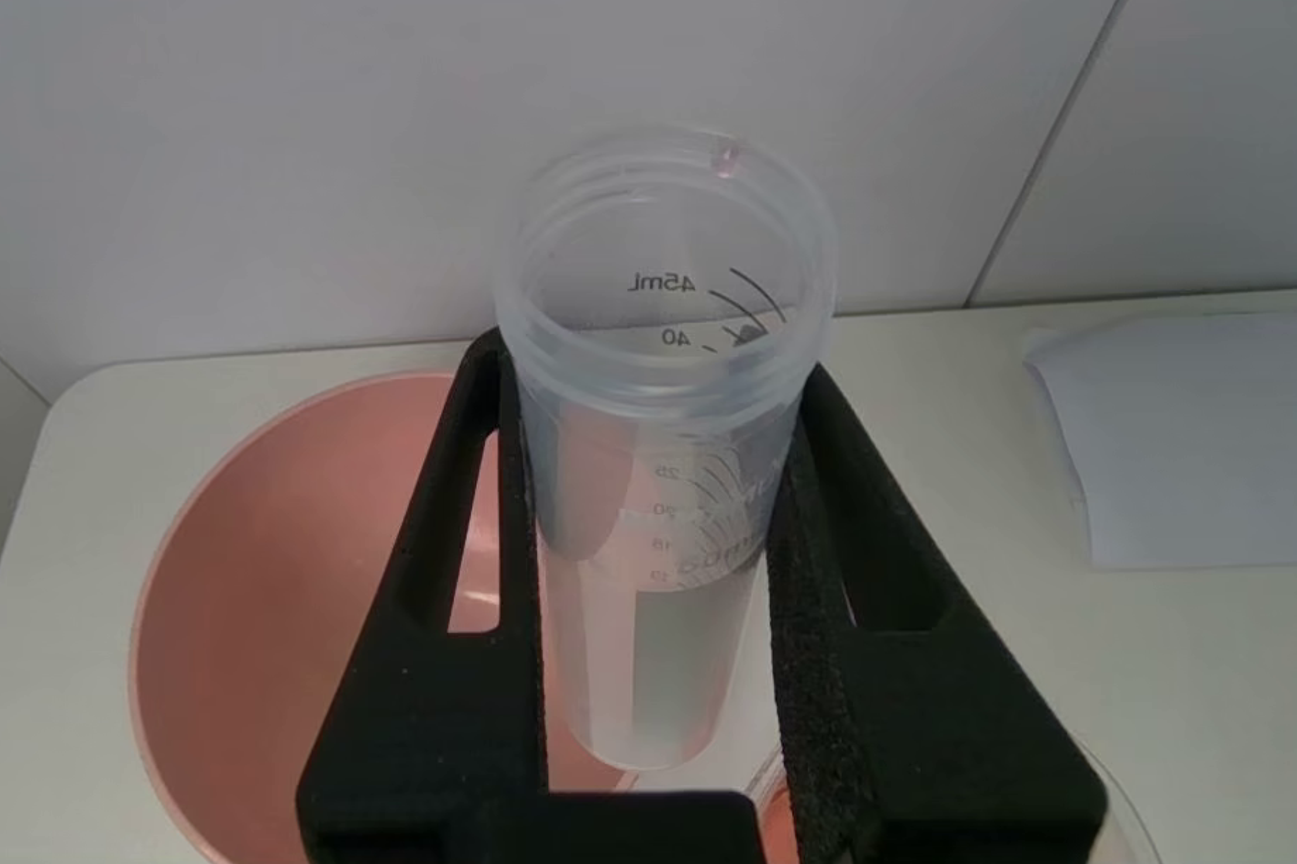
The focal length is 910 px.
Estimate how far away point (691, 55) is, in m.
0.268
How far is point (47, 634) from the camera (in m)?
0.328
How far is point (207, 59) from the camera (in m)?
0.258
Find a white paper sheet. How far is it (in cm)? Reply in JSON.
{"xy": [1263, 427], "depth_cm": 33.4}
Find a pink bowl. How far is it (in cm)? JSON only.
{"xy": [272, 554], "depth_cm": 29.1}
